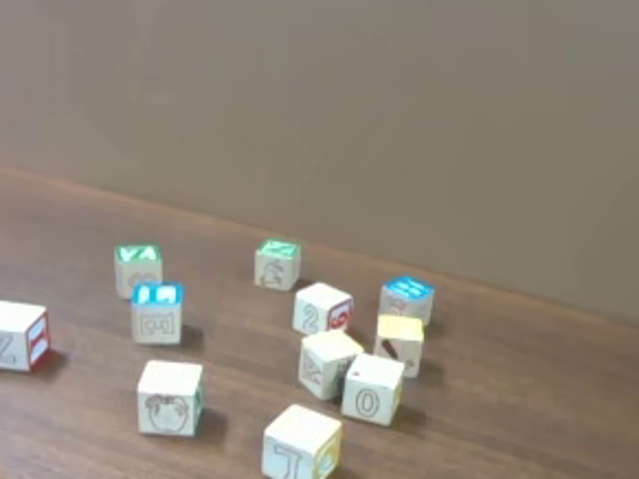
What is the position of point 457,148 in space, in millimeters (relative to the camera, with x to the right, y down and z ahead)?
(118, -77, 601)

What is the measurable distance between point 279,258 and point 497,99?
0.711ft

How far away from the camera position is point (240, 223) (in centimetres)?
69.9

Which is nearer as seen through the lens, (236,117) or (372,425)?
(372,425)

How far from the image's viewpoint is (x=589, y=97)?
0.55 m

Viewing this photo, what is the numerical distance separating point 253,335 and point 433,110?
24.4 centimetres

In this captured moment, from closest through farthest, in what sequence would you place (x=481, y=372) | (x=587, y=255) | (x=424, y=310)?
1. (x=481, y=372)
2. (x=424, y=310)
3. (x=587, y=255)

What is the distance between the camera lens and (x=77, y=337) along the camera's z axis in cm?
48.9

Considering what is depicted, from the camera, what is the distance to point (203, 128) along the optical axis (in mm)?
695

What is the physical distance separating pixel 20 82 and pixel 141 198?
166mm

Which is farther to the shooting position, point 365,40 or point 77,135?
point 77,135

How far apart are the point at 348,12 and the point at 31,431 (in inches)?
15.71

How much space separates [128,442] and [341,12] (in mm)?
386

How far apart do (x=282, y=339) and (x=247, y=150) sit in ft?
0.78

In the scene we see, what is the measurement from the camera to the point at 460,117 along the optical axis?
1.944 feet

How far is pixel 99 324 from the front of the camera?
506 mm

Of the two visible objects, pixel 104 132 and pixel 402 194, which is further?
pixel 104 132

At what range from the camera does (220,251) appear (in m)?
0.64

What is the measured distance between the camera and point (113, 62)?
71.1 centimetres

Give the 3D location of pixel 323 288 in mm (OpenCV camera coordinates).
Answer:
(5, 36, 520)

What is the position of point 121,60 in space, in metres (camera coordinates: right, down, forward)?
(-0.179, -0.164, 0.706)

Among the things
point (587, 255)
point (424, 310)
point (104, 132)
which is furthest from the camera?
point (104, 132)

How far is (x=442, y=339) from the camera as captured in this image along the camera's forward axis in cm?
52.4
